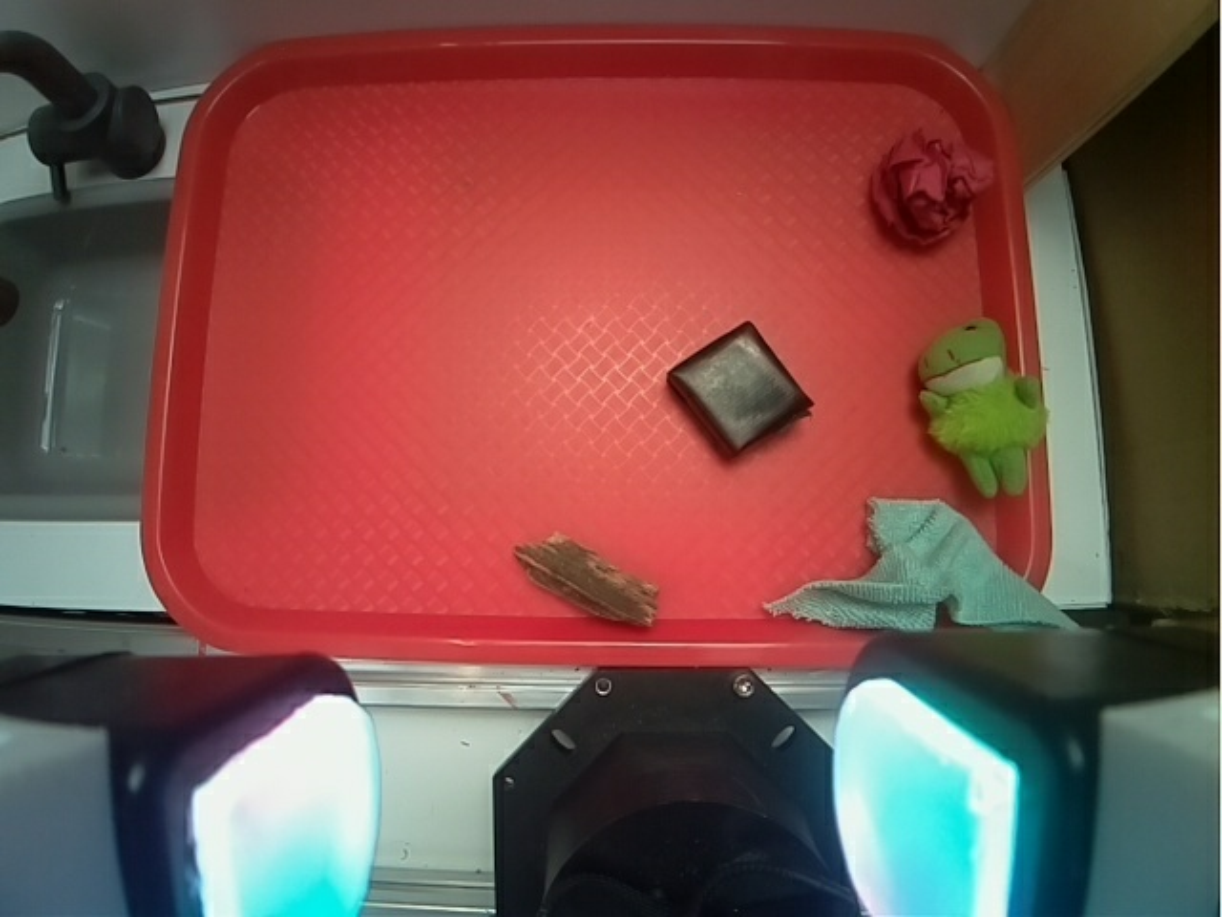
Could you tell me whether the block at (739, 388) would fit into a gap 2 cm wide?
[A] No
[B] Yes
A
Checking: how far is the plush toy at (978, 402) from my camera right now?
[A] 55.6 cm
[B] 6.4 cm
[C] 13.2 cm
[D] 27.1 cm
D
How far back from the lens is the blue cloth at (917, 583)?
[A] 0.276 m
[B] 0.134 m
A
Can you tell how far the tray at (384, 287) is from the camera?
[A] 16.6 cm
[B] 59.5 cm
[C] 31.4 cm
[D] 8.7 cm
C
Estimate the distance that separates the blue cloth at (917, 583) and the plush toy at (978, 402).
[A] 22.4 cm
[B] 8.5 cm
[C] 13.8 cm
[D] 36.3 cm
B
